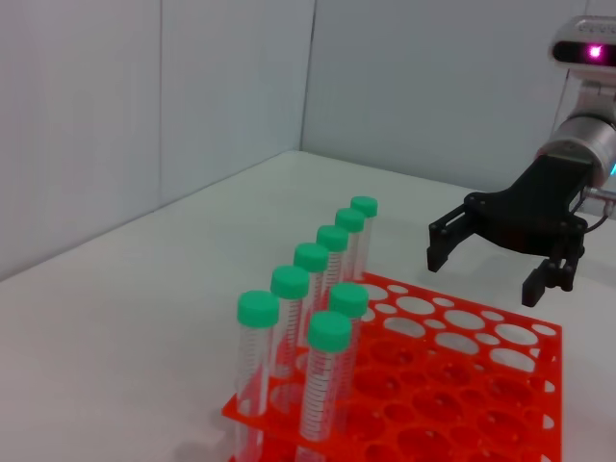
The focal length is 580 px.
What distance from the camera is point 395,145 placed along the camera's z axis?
949 millimetres

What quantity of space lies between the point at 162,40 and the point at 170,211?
7.50 inches

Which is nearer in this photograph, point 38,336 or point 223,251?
point 38,336

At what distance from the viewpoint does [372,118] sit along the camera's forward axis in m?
0.948

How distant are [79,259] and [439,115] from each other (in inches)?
23.10

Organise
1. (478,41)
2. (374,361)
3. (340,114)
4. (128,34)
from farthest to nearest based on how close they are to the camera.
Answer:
(340,114) → (478,41) → (128,34) → (374,361)

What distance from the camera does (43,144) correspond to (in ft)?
1.683

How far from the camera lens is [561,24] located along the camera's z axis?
80.8 centimetres

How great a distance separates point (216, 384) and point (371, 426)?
0.138 m

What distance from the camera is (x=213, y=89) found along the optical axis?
0.723 m

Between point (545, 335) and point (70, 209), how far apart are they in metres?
0.429

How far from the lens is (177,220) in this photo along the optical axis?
66.6 cm

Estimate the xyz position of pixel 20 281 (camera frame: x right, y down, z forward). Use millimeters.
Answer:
(-242, 41, 511)

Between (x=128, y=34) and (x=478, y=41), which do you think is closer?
(x=128, y=34)

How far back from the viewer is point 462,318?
0.535 m

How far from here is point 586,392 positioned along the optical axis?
0.461 metres

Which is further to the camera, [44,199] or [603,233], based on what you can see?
[603,233]

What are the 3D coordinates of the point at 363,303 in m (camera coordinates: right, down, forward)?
(0.032, 0.037, 0.306)

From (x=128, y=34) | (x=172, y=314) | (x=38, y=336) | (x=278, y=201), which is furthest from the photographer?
(x=278, y=201)

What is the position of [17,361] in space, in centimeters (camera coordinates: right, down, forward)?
(-19.8, 9.0, 41.4)

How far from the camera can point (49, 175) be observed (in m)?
0.529

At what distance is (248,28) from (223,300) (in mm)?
401

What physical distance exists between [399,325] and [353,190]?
43.5 centimetres
